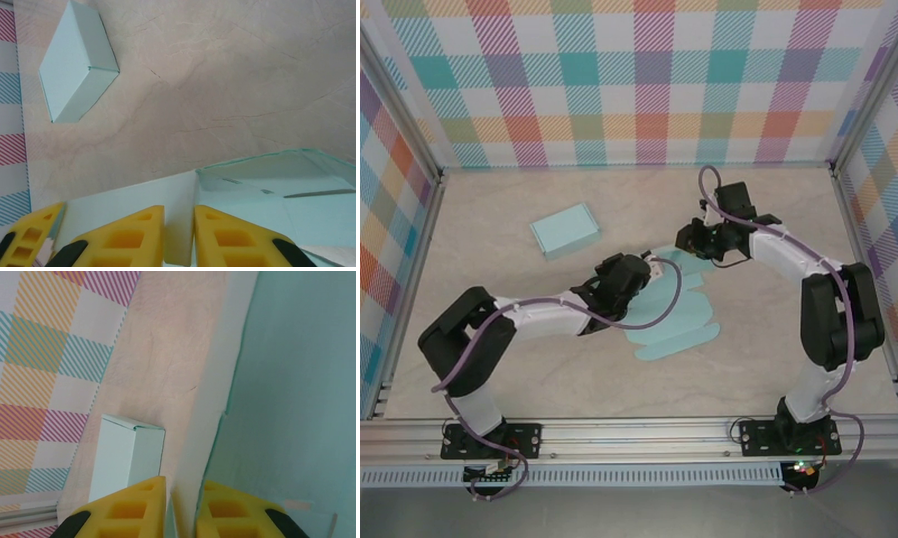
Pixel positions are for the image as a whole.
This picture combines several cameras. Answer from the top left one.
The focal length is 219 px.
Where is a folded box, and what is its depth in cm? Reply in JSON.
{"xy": [78, 69], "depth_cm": 27.6}
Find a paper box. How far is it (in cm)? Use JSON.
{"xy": [278, 195], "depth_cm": 15.5}
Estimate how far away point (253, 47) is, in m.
0.172
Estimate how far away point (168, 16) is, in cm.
22.7
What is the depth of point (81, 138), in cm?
37.5
